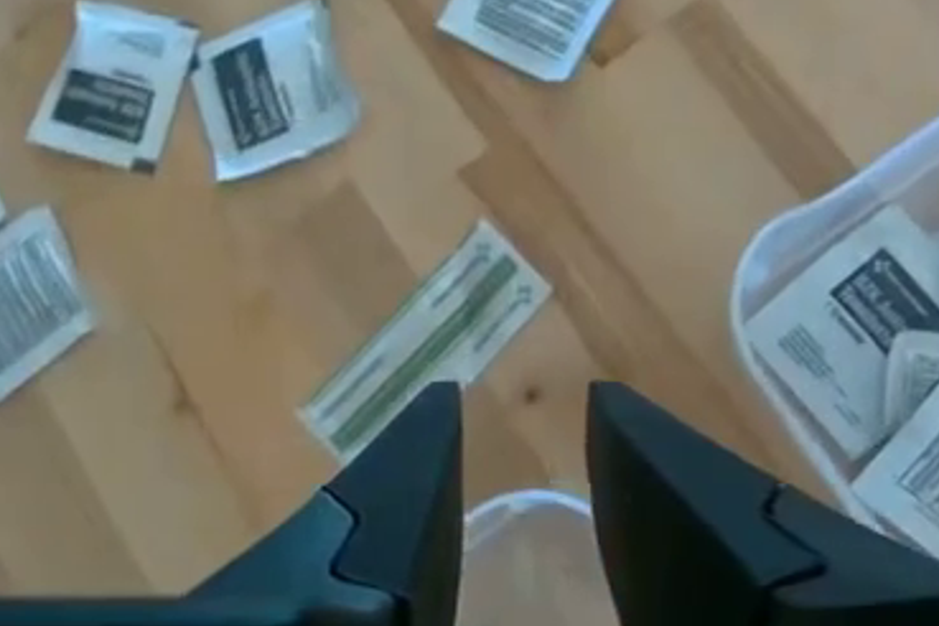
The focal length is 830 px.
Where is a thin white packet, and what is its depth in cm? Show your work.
Position in the image: (108, 103)
Edge pixels: (90, 159), (138, 11)
Span in the image = sqrt((138 - 90)^2 + (159 - 11)^2) = 156 px
True span ≈ 5.6 cm
Depth = focal length * true span / span in the image = 830 * 5.6 / 156 = 29.8 cm
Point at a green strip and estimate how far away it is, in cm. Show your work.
Position in the image: (444, 339)
Edge pixels: (337, 449), (512, 265)
Span in the image = sqrt((512 - 337)^2 + (449 - 265)^2) = 254 px
True span ≈ 8.3 cm
Depth = focal length * true span / span in the image = 830 * 8.3 / 254 = 27.1 cm
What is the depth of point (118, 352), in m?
0.287
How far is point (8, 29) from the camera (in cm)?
30.9
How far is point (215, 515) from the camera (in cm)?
27.5
